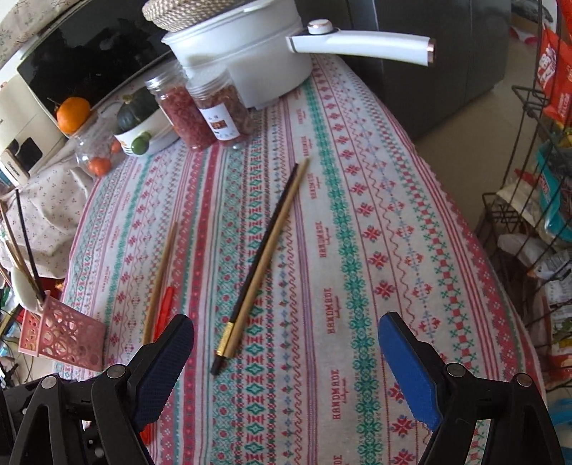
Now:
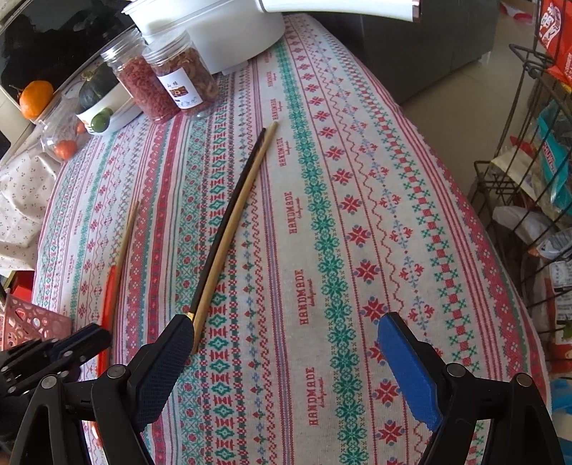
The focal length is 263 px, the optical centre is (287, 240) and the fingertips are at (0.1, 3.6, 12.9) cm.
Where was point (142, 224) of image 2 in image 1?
[183, 243]
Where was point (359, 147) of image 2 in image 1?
[379, 184]
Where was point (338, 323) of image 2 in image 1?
[360, 332]
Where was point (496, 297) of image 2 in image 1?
[494, 312]
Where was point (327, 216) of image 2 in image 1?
[352, 244]
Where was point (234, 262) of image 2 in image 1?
[270, 280]
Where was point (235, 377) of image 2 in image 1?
[268, 378]
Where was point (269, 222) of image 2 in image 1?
[302, 247]
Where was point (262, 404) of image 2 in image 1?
[291, 401]
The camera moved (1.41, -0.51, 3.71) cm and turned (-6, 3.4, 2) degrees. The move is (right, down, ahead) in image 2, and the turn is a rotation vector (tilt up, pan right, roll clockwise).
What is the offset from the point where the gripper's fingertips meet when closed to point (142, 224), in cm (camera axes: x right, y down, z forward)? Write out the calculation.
In image 1: (183, 243)
Lens distortion: too large to triangulate
Estimated depth ~ 25.9 cm
Right of the camera ~ -15.9 cm
Down from the camera ~ -1.8 cm
Offset = (right, down, depth) - fingertips = (-15.9, -1.8, 25.9) - (0.1, 3.6, 12.9) = (-16.0, -5.4, 13.0) cm
Would closing now pinch that exact spot? no
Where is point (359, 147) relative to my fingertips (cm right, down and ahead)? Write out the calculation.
In image 1: (379, 184)
Lens distortion: small
With the camera's turn undone = (379, 184) rotated by (6, -3.4, -2) degrees = (362, 153)
Parallax in y = 153 - 147 = 6 px, too small to triangulate
Estimated depth ~ 22.9 cm
Right of the camera ~ 6.8 cm
Down from the camera ~ -8.7 cm
Offset = (right, down, depth) - fingertips = (6.8, -8.7, 22.9) - (0.1, 3.6, 12.9) = (6.7, -12.3, 10.0) cm
Would closing now pinch that exact spot? no
